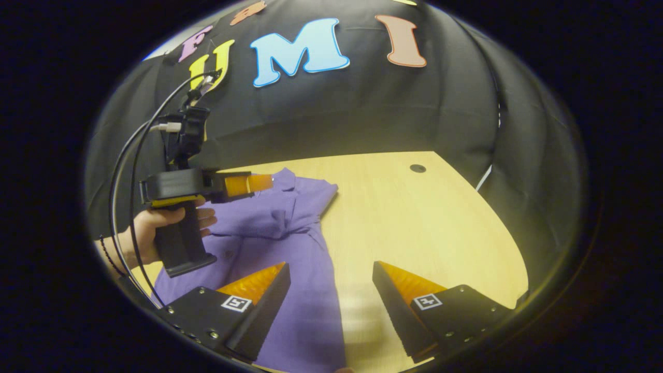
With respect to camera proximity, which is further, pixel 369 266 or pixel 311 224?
pixel 311 224

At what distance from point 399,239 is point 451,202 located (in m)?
0.189

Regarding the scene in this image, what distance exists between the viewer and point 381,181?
0.448 m

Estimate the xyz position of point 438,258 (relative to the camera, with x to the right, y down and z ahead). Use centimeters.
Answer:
(18.6, 13.5, 22.6)

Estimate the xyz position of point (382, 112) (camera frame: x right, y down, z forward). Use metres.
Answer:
(0.172, -0.307, 0.500)

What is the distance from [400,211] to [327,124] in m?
0.407

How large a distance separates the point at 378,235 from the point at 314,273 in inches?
5.59

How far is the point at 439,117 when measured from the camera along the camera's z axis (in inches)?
18.97

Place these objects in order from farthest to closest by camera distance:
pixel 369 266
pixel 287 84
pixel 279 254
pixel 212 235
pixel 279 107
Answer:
pixel 279 107 > pixel 287 84 > pixel 212 235 > pixel 279 254 > pixel 369 266

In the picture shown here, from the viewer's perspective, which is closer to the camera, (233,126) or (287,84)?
(287,84)

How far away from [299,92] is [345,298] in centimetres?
63.2

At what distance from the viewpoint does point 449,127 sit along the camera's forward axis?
47.7 centimetres

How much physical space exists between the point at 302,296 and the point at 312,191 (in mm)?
267

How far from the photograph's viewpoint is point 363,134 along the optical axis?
56.1cm

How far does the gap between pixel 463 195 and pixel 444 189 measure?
6.1 centimetres

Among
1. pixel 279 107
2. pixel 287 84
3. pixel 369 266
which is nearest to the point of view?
pixel 369 266

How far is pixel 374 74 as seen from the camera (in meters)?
0.404

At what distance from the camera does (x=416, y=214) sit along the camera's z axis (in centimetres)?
32.4

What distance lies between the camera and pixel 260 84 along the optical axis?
0.450m

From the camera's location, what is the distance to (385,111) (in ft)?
1.628

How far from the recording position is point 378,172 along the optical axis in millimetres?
484

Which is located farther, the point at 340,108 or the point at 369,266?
the point at 340,108

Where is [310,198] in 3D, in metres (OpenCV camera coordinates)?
(-0.050, 0.020, 0.376)
